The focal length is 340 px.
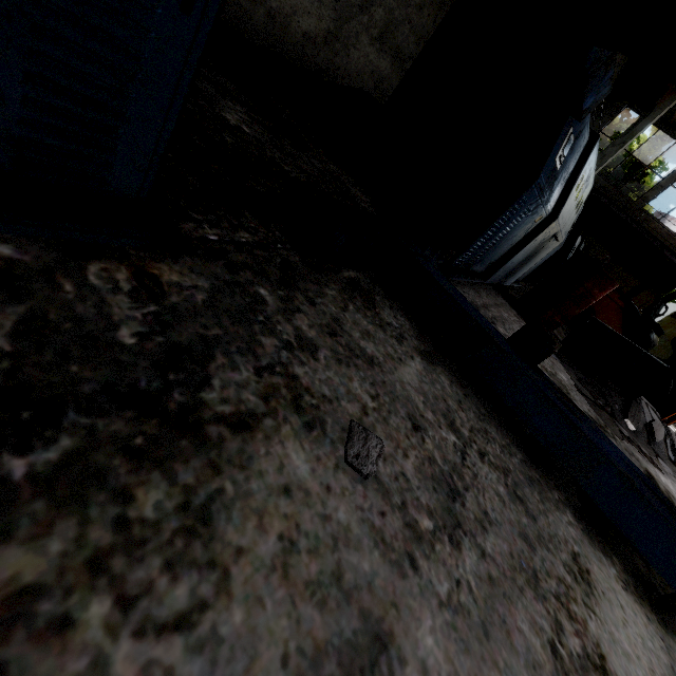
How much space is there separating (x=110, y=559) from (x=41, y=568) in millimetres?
78

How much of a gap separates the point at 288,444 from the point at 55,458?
0.44m

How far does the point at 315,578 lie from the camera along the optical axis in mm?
656

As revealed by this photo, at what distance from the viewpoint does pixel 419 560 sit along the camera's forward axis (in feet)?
2.76

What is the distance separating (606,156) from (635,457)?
636 inches

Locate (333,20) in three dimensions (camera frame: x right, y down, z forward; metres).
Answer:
(-0.09, -5.94, 6.32)

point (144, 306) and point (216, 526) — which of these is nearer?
point (216, 526)

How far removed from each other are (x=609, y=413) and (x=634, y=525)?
9.99 ft

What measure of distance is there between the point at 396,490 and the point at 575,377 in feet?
13.3

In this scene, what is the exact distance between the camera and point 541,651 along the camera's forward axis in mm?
895

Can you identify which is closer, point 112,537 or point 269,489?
point 112,537

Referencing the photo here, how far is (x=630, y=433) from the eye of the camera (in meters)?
3.85

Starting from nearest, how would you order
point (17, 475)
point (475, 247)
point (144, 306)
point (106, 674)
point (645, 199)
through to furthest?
point (106, 674), point (17, 475), point (144, 306), point (475, 247), point (645, 199)

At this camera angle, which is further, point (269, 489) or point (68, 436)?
point (269, 489)

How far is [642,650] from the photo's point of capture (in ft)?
3.91

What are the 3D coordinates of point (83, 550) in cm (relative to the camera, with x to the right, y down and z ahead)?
(-36, 30, 48)

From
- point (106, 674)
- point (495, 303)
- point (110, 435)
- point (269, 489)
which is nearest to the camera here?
point (106, 674)

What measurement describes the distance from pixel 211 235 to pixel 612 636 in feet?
6.35

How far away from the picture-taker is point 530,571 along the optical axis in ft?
3.56

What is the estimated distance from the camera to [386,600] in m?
0.72

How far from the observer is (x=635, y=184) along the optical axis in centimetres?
1892

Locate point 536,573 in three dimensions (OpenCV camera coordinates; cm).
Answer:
(64, 76, 110)

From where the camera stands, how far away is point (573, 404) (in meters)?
1.81
